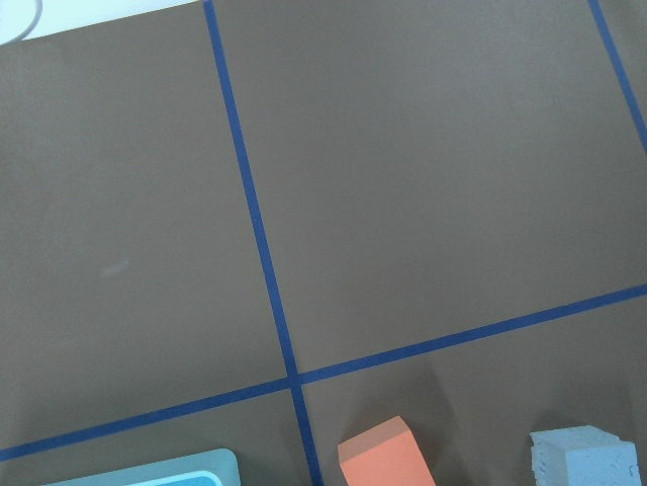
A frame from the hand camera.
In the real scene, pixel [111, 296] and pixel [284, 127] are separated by 23.6 cm, point to point.
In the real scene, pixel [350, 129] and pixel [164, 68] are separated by 20.3 cm, point to point.
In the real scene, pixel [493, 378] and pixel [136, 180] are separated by 39.4 cm, point to point.
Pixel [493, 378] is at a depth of 43.9 cm.
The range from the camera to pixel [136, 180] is 46.6 cm.
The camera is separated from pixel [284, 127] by 47.7 cm.
